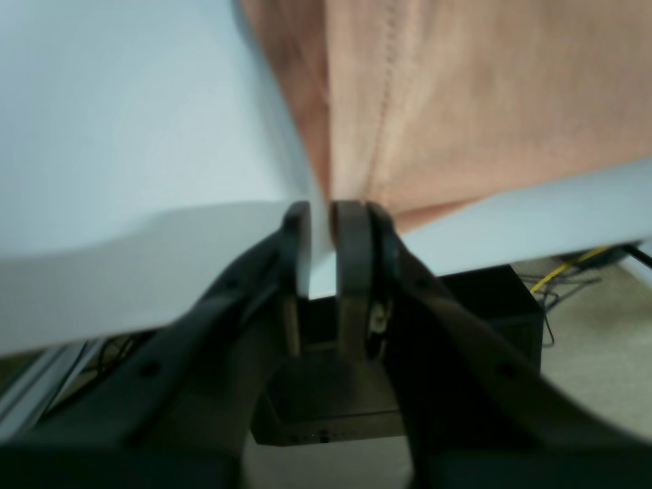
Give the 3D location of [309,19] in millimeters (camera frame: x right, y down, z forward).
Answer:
(-5, -63, 105)

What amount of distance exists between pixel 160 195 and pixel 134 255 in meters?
0.029

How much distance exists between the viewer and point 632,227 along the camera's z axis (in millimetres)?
117

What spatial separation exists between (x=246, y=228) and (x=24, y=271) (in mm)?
98

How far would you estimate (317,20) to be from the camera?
0.343 feet

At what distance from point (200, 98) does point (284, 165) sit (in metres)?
0.032

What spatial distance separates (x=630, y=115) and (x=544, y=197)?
0.105 ft

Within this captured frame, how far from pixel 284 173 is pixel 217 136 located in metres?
0.023

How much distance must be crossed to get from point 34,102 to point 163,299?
0.079 m

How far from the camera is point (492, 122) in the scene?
108mm

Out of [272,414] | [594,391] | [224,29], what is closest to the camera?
[224,29]

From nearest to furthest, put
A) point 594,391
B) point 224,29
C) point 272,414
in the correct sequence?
point 224,29
point 272,414
point 594,391

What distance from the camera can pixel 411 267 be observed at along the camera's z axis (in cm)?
9.1

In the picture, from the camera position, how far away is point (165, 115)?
0.380 ft

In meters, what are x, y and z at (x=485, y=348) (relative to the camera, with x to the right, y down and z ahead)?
(0.028, 0.019, 0.065)

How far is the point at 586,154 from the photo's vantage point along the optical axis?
110 mm

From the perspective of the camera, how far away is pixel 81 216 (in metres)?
0.136

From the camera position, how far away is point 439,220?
0.402 ft

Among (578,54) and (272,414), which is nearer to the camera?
(578,54)

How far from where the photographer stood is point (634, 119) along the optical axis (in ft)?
0.347

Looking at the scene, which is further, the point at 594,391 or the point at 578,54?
the point at 594,391

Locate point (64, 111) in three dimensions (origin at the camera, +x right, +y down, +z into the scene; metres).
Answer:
(-0.083, -0.042, 0.118)
